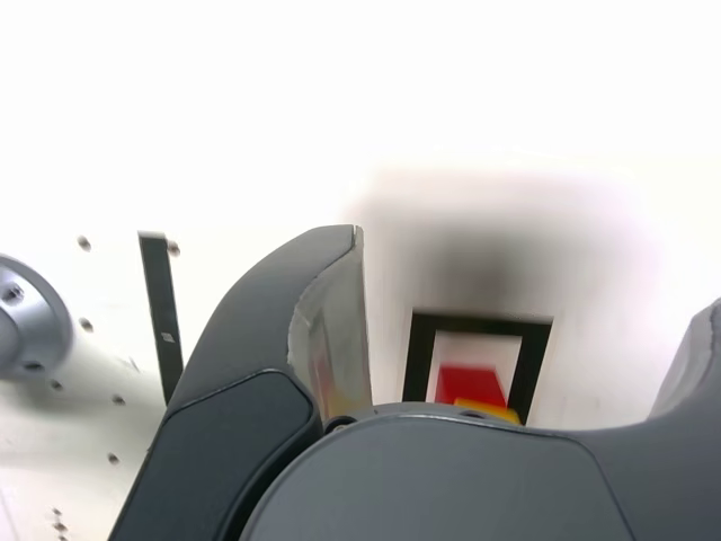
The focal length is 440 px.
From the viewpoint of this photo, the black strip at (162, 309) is 32cm away.
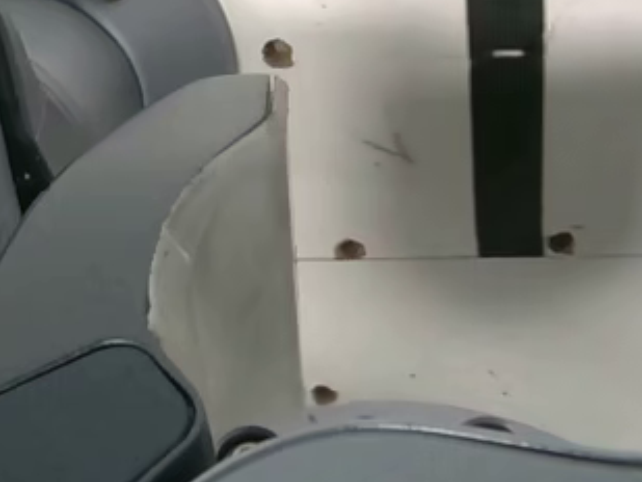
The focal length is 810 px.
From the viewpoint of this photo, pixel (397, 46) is 22cm away.
